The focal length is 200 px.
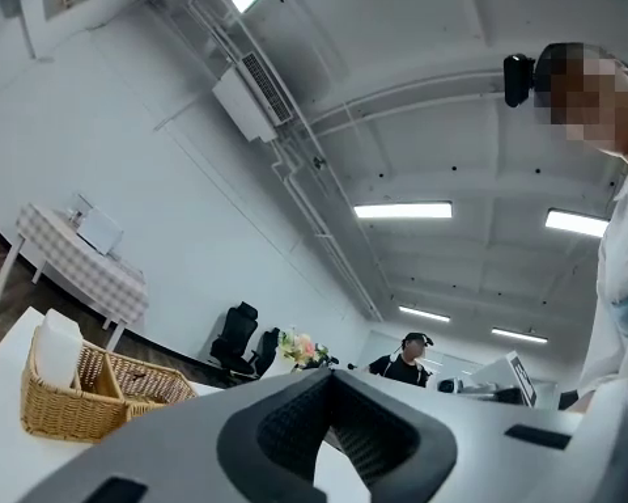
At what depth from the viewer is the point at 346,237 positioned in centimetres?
409.6

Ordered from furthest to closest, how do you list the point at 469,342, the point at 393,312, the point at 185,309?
the point at 393,312
the point at 469,342
the point at 185,309

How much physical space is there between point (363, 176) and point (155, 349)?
373.6cm

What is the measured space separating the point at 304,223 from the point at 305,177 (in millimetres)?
826

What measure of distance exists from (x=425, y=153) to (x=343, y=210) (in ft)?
5.377

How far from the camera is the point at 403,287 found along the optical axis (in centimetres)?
493.5

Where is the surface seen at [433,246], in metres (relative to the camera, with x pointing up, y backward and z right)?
(0.135, -3.470, 2.329)

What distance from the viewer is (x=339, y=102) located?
2.043 m

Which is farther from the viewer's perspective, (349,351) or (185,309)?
(349,351)

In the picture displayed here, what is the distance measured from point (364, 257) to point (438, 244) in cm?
176.7

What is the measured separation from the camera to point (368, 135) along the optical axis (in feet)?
7.907

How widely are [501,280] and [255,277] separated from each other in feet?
15.510

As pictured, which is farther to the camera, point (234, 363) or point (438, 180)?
point (438, 180)

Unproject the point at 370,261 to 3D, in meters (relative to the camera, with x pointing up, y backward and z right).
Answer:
(-0.225, -4.661, 1.381)

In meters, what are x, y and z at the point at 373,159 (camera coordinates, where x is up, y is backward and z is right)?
(1.352, -2.685, 0.836)

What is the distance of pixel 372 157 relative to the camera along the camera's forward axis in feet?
8.785

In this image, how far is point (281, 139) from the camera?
2.436 m

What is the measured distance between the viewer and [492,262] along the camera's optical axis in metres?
2.873

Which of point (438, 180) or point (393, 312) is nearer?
point (438, 180)

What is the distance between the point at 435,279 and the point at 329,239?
286.8cm

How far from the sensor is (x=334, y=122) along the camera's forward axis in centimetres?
239.9

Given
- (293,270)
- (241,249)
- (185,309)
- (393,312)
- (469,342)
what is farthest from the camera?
(393,312)

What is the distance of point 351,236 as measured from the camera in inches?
165.46
